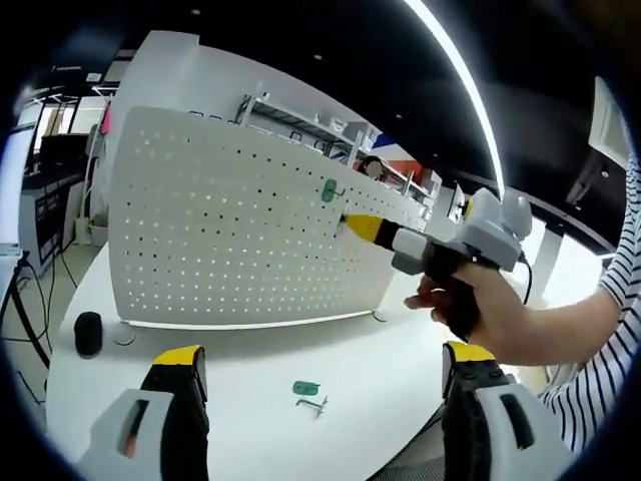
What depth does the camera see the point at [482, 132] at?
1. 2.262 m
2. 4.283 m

1. 2.262 m

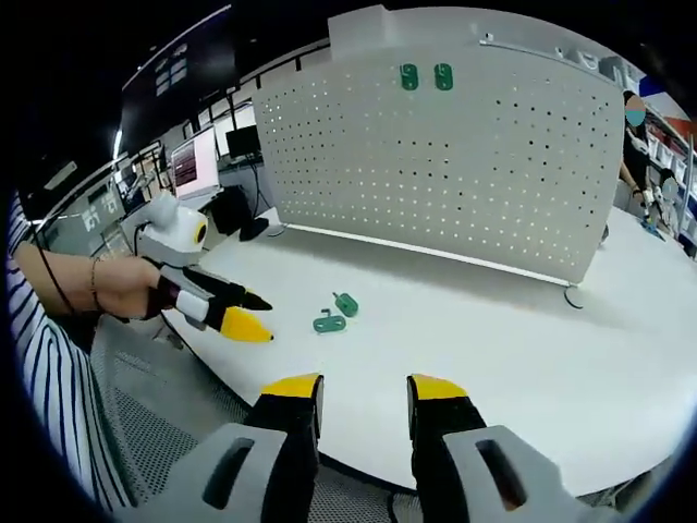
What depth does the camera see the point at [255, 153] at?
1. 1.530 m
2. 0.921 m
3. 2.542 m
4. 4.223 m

3. 2.542 m

